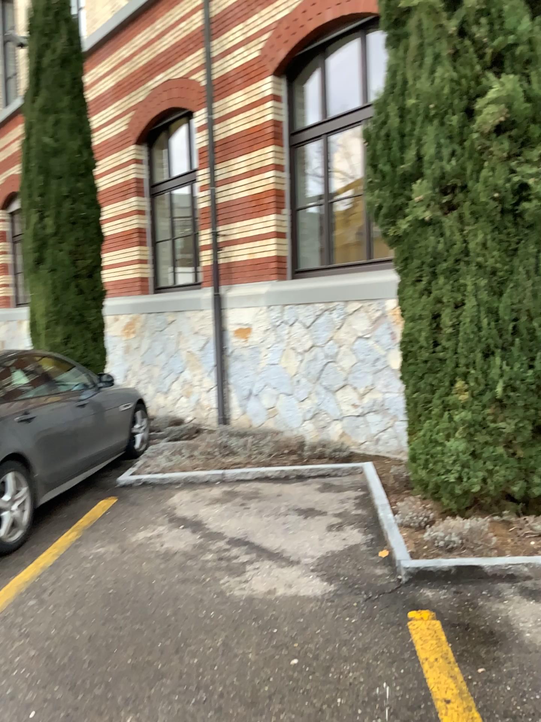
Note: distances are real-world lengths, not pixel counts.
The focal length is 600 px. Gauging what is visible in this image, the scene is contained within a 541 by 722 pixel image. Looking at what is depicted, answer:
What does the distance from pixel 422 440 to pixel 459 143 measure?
172cm

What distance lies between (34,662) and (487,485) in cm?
254

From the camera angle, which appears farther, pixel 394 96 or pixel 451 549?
pixel 394 96

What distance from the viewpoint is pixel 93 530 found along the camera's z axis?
445 cm

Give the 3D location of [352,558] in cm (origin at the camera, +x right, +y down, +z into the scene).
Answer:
(50, 123, 357)

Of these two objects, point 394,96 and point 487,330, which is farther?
point 394,96

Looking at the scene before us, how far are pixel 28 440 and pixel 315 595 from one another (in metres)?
2.50

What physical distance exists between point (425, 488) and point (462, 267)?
1380mm

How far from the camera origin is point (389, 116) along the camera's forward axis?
11.8ft

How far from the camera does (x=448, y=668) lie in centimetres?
227

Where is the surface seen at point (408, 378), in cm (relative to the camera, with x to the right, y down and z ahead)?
(88, 16, 377)

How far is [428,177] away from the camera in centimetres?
335

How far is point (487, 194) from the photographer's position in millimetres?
3182

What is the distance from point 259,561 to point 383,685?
55.2 inches

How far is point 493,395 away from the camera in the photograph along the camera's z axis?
3342mm

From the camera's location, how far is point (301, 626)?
2.85 metres

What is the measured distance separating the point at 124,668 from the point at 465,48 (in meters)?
3.51

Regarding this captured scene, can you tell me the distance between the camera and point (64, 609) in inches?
126

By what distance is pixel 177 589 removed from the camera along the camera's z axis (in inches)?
132

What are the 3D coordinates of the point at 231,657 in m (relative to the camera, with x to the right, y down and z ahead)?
(-0.17, 1.34, 2.63)
